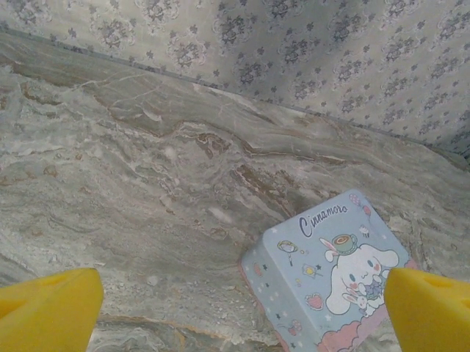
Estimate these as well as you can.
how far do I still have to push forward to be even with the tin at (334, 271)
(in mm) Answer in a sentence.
In the pointing direction, the distance still to close between the jaws and the tin at (334, 271) is 153 mm.
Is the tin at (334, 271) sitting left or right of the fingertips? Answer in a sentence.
Relative to my fingers, the tin at (334, 271) is on my right.
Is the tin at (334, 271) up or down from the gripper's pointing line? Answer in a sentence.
To aim directly at the tin at (334, 271), the end effector must shift, in its own frame, down.
